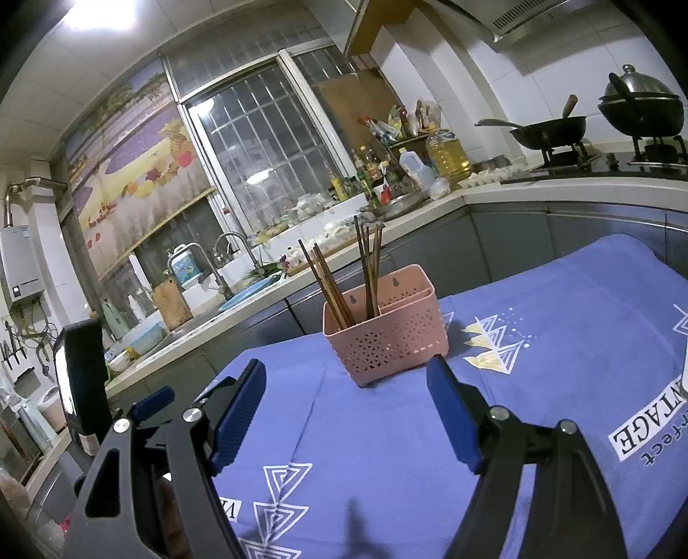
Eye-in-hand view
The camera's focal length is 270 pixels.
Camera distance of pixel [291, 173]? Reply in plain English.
Roughly 148.4 centimetres.
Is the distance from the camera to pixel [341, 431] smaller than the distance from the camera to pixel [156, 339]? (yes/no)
yes
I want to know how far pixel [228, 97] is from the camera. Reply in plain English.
About 126.8 centimetres.
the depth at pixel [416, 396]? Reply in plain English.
32.4 centimetres, roughly.
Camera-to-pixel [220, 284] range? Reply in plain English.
Somewhere near 117.5 centimetres.
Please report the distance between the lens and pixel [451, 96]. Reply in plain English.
I'd say 100.3 centimetres.
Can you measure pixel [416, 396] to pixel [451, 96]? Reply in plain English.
About 141.9 centimetres, straight-line.
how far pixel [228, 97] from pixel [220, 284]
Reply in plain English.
Estimated: 128.3 centimetres.
